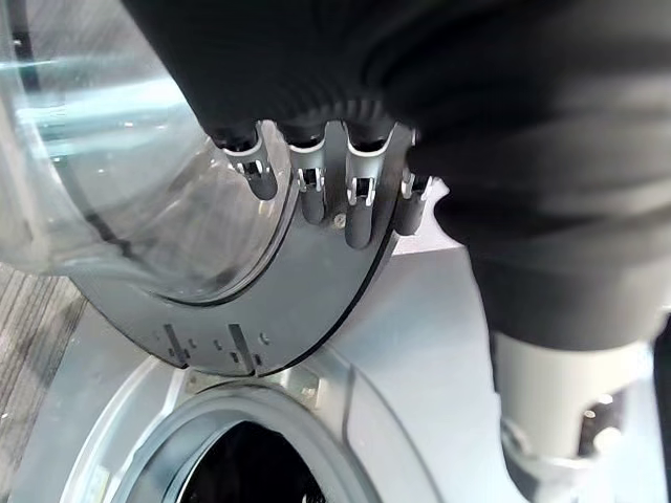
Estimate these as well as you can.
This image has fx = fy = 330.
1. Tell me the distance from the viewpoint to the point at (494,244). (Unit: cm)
6.4 cm.
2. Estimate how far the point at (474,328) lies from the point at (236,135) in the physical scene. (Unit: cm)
19.3 cm.
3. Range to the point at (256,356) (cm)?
27.2 cm.
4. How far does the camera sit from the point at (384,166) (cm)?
17.4 cm.
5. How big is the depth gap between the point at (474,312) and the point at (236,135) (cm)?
12.5 cm.
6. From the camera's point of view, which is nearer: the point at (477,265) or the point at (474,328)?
The point at (477,265).
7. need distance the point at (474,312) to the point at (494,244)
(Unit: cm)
18.2 cm.
